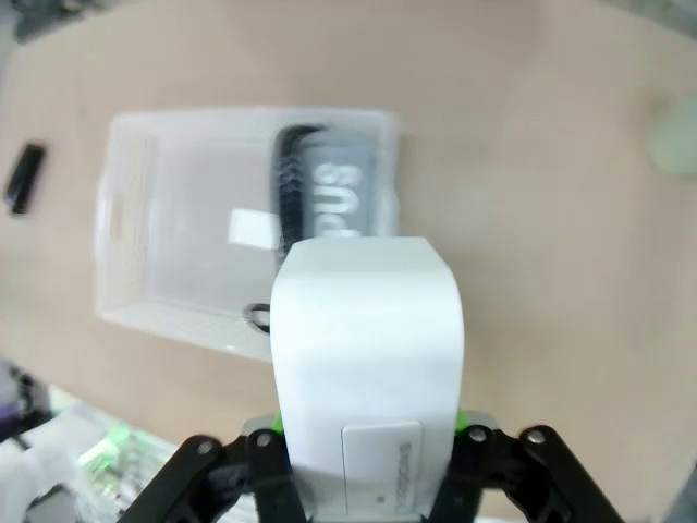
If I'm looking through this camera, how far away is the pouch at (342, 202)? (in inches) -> around 13.4 in
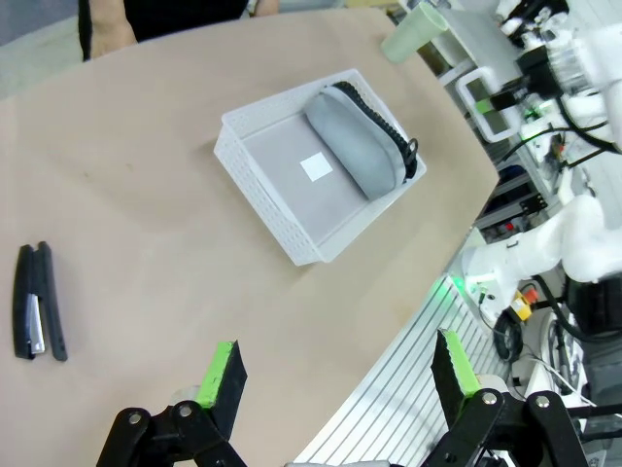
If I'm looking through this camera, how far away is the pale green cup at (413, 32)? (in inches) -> around 26.5 in
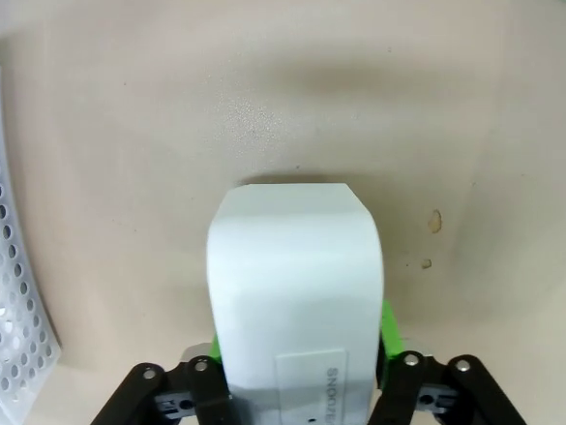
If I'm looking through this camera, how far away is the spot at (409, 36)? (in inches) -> around 5.0 in
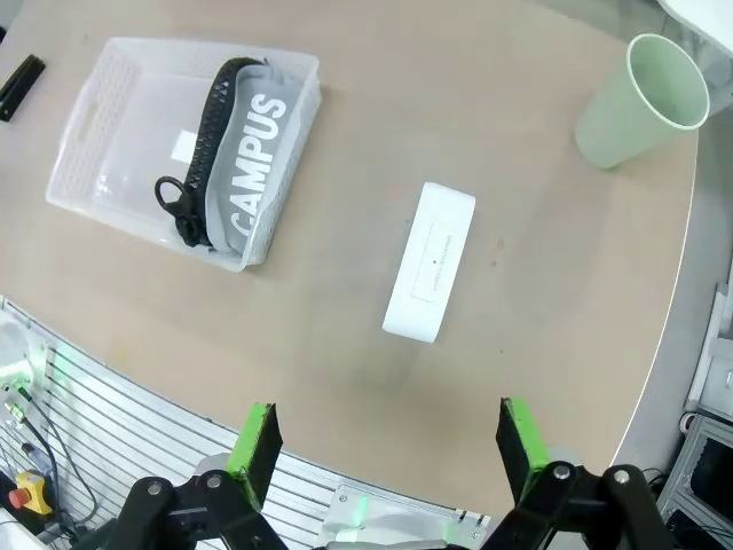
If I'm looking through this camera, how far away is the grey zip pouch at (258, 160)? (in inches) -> around 15.4 in
